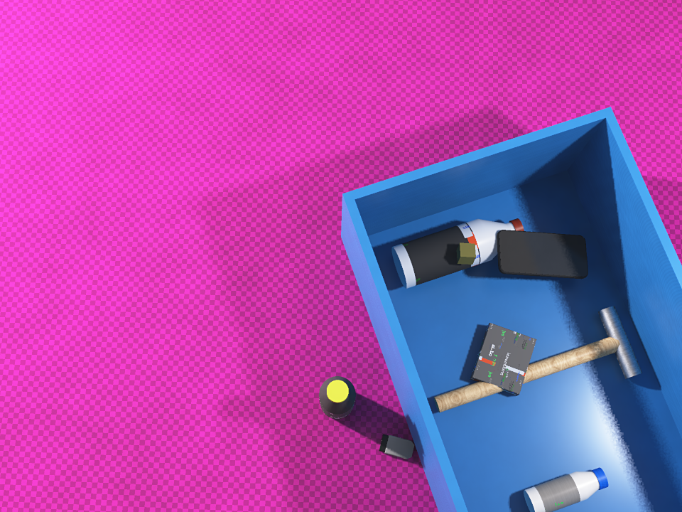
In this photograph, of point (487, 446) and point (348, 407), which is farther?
point (487, 446)

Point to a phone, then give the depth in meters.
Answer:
(542, 254), 1.389 meters

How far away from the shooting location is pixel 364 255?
122.1 centimetres

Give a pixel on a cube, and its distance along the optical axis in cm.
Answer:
[466,253], 135.1 cm

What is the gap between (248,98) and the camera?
151.4 centimetres

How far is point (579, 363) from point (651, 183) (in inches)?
13.04

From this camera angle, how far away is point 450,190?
1359mm

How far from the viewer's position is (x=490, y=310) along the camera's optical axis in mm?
1425

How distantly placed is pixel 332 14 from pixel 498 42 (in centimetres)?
28.8

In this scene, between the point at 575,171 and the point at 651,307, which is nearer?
the point at 651,307

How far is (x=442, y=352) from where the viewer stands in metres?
1.408

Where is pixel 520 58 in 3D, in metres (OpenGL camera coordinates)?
(0.304, 0.334, -1.536)

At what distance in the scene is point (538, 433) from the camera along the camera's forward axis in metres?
1.378

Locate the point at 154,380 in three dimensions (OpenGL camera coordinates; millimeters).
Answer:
(-287, -192, -1396)

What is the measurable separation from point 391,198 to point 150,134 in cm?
45.2

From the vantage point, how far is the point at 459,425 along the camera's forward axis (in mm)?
1380

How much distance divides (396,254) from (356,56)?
0.371 metres

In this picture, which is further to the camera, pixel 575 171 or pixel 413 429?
pixel 575 171

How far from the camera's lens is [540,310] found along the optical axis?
4.677ft
